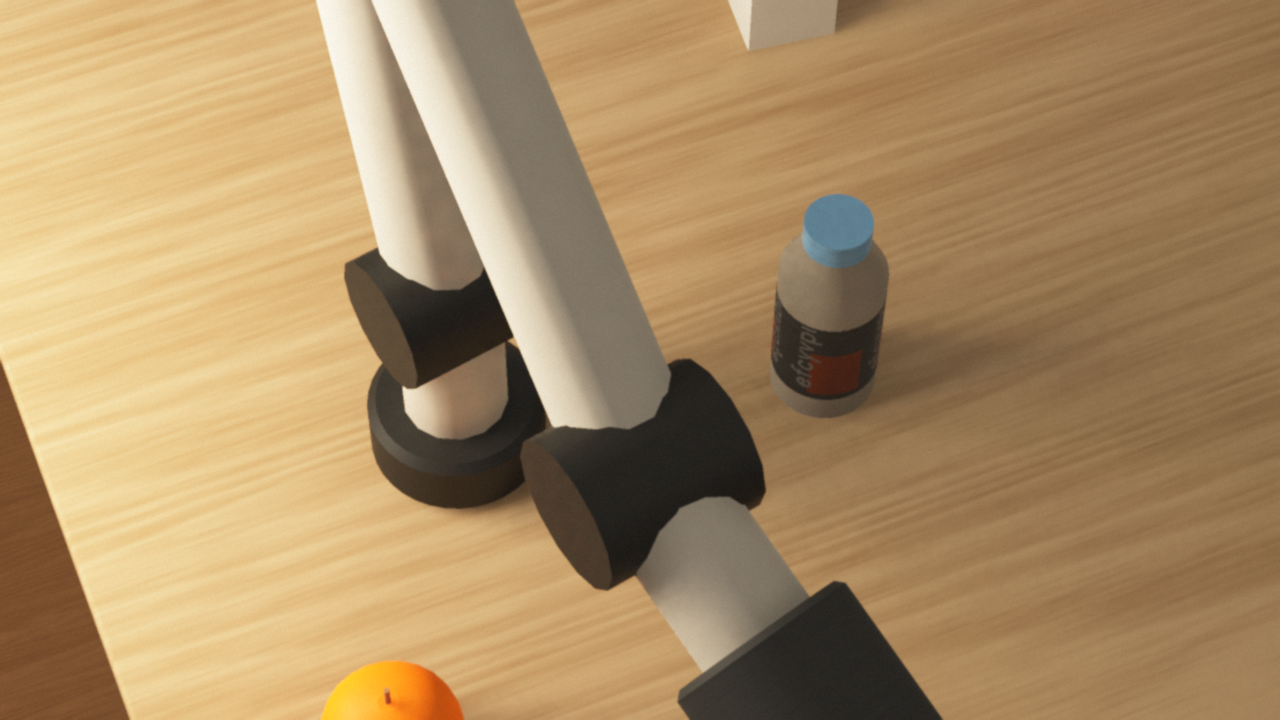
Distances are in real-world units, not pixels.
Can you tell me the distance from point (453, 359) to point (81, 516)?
203 millimetres

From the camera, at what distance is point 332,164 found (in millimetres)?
1371

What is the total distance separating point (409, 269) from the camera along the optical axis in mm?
1152

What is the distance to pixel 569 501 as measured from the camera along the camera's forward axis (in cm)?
98.6

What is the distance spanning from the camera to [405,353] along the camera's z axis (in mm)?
1164

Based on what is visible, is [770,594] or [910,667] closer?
[770,594]

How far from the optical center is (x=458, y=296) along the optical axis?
115.9cm

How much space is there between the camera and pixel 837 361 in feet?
4.110

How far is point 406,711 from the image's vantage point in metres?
1.143

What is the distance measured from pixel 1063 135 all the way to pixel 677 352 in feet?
0.754

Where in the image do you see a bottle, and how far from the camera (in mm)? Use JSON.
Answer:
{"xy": [829, 310], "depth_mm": 1223}

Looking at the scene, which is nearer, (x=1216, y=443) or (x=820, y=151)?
(x=1216, y=443)

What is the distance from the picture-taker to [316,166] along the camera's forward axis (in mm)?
1370

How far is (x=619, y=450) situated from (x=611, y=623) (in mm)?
263

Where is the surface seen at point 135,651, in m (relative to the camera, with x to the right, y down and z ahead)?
(-0.217, 0.125, 1.219)

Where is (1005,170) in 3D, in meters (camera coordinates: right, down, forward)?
(0.177, -0.092, 1.373)

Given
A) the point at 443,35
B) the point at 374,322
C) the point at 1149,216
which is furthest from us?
the point at 1149,216

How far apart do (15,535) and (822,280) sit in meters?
1.075
